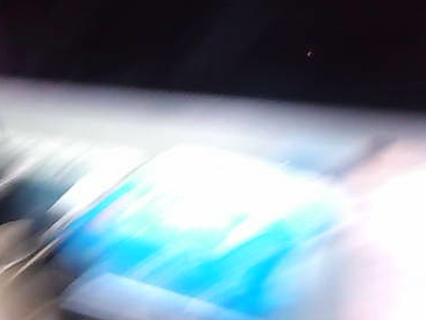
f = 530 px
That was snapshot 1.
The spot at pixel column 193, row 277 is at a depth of 439 mm.
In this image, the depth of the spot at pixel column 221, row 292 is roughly 428 mm.
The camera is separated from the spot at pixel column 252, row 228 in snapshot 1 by 449 mm.
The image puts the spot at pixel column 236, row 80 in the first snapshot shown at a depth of 622 mm.
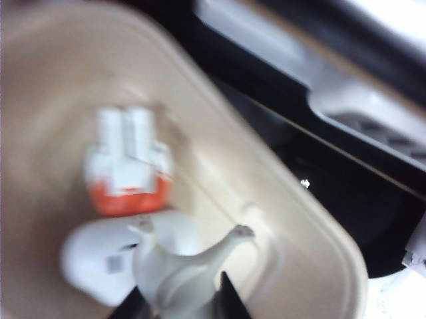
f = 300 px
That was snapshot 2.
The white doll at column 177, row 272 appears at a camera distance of 88 mm.
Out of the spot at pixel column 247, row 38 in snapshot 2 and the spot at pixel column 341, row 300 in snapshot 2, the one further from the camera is the spot at pixel column 341, row 300 in snapshot 2.
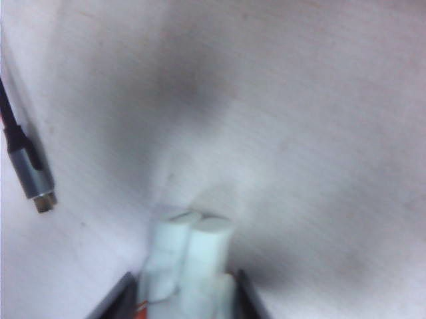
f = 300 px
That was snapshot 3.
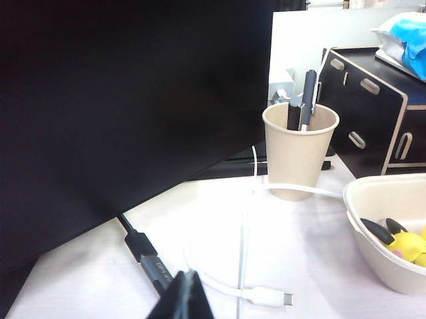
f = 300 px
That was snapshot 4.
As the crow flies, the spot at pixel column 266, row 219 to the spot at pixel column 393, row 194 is 124 mm.
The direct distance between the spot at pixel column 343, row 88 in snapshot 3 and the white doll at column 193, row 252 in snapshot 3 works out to 67 mm.
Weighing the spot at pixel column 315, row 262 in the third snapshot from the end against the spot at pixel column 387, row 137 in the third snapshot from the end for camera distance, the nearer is the spot at pixel column 387, row 137 in the third snapshot from the end.
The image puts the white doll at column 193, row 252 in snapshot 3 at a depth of 98 mm.
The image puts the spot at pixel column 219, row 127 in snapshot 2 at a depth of 127 mm.
